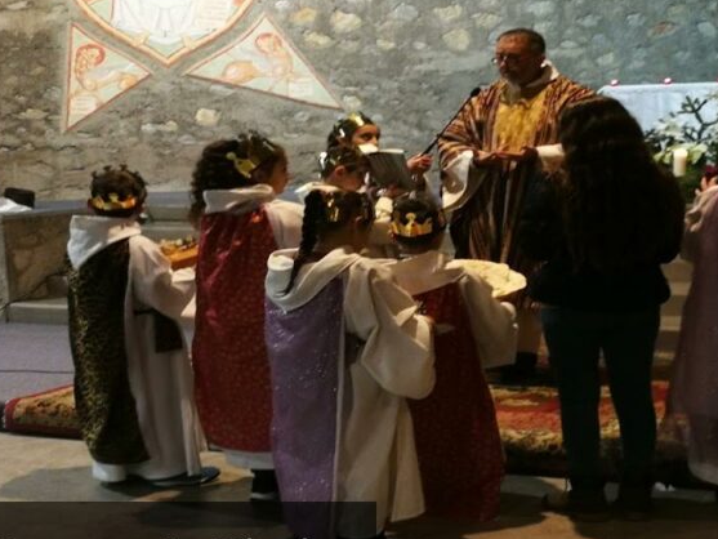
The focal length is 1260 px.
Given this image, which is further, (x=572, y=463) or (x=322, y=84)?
(x=322, y=84)

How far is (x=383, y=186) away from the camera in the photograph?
5.23m

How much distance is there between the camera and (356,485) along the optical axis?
3.50 meters

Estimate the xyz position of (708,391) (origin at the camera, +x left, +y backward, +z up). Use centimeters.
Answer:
(-109, -390, -38)

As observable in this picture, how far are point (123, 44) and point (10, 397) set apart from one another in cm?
637

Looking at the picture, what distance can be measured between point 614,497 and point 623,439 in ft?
1.24

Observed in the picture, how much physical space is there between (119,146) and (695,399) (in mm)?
8557

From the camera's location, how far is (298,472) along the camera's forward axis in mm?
3569

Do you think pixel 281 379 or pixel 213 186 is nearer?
pixel 281 379

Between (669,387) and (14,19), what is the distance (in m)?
9.03

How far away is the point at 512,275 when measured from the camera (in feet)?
13.1

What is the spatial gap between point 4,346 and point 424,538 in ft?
13.3

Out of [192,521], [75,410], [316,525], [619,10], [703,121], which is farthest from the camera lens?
[619,10]

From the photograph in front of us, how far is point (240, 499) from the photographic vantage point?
174 inches

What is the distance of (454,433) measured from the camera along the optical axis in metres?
3.92

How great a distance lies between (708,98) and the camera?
27.2 feet

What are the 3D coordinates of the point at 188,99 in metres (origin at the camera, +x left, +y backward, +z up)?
(1.56, -11.57, 1.56)

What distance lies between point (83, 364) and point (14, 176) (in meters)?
7.63

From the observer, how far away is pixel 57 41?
11.6 meters

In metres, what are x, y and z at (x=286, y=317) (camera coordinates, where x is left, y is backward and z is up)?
(0.20, -3.58, -0.14)

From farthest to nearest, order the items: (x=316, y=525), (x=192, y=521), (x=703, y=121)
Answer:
(x=703, y=121) → (x=192, y=521) → (x=316, y=525)

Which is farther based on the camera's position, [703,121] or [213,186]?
[703,121]

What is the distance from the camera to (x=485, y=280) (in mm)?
3881
